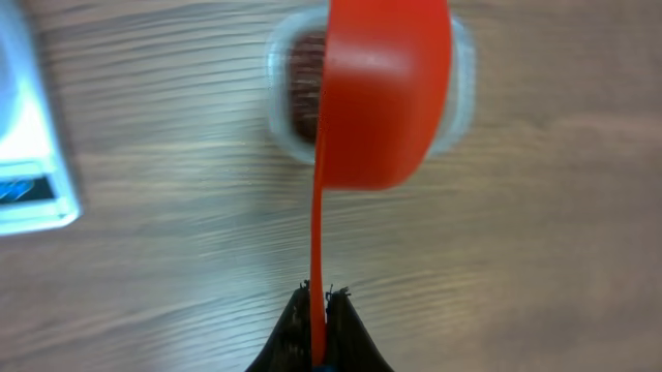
distance point [208, 41] and point [133, 32]
A) 28 mm
B) 61 mm

B)

distance point [650, 250] and point [342, 271]
A) 414 mm
B) 709 mm

A)

distance point [427, 236] and point [619, 211]
A) 129 mm
B) 361 mm
C) 256 mm
D) 182 mm

C)

